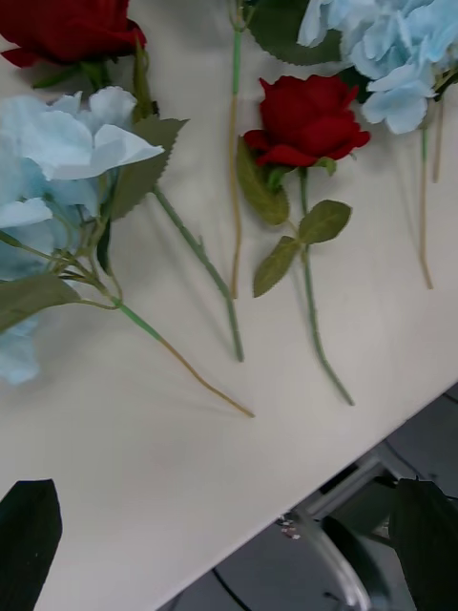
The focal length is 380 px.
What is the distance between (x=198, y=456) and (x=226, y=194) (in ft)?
0.746

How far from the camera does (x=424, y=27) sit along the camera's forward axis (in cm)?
28.6

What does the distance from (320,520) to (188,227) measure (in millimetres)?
551

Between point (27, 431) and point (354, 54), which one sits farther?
point (354, 54)

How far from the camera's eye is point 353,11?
0.923 feet

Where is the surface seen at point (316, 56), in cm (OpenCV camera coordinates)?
(7.9, -22.0, 32.7)

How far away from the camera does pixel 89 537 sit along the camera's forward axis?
0.963ft

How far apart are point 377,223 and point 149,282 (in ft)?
0.802

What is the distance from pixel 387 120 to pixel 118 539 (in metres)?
0.413

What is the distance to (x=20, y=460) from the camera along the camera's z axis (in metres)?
0.266

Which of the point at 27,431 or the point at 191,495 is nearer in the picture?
the point at 27,431

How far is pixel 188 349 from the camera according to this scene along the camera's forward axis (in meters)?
0.312

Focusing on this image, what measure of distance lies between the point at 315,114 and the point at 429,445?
1.559m

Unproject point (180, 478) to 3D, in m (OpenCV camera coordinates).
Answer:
(-0.040, 0.150, 0.322)

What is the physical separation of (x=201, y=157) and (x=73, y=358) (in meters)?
0.185

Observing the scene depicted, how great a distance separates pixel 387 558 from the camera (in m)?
0.507

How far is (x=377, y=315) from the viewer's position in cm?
40.0

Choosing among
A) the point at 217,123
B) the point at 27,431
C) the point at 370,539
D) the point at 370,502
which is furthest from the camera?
the point at 370,502

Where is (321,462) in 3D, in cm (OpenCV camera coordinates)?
(9.8, 16.4, 38.8)

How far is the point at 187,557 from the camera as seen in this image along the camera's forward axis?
33.3 cm

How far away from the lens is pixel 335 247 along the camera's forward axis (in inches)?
14.41

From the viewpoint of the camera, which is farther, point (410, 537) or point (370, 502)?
point (370, 502)

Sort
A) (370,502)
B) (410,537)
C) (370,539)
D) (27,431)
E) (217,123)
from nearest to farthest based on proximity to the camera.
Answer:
1. (410,537)
2. (27,431)
3. (217,123)
4. (370,539)
5. (370,502)
